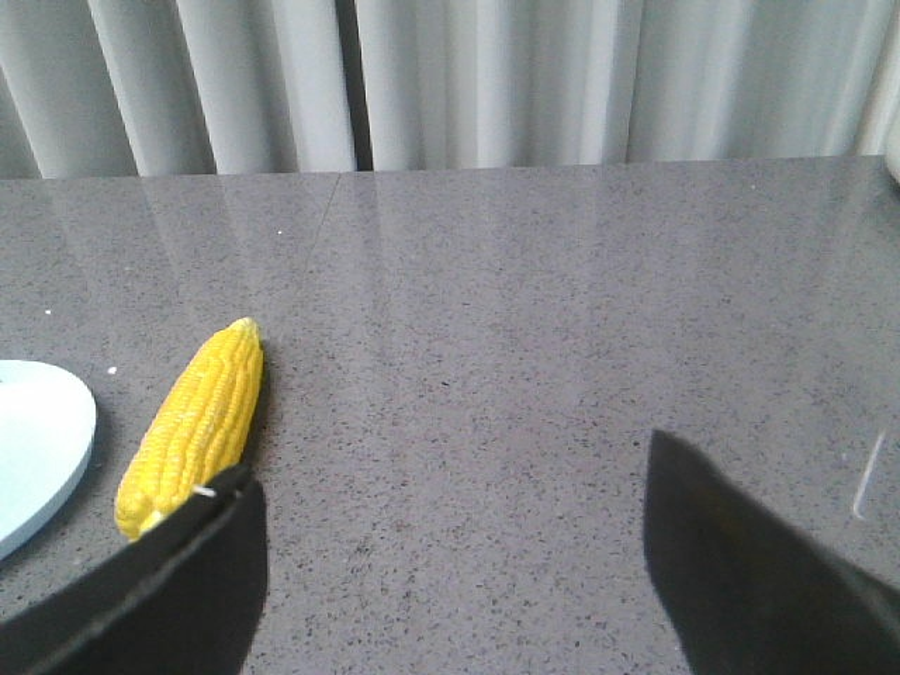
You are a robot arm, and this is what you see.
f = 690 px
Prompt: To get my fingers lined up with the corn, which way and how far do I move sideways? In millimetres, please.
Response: left by 134

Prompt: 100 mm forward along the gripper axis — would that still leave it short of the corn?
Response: yes

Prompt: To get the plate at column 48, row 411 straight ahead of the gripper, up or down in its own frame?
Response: down

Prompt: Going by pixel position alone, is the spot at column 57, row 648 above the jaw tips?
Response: no

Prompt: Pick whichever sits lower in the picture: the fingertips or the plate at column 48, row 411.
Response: the fingertips

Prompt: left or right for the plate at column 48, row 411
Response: left

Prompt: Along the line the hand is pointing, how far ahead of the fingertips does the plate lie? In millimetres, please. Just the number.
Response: 291

